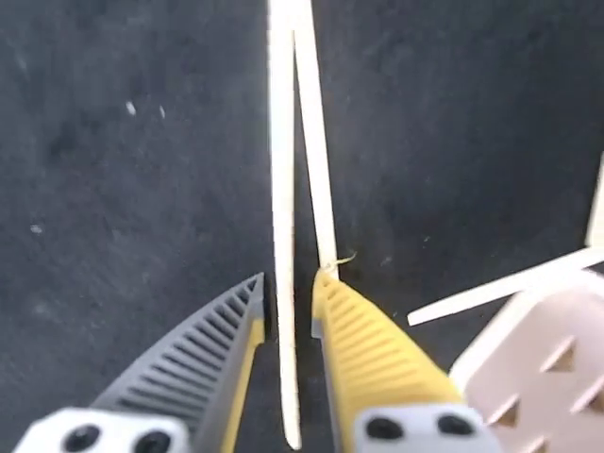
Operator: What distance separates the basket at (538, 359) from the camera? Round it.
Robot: 6 in.
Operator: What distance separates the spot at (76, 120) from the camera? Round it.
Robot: 5 in.
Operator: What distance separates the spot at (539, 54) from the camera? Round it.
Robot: 5 in.
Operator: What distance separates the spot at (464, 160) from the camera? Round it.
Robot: 5 in.
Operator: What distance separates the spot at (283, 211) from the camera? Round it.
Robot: 6 in.
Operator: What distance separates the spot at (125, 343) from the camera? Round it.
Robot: 7 in.
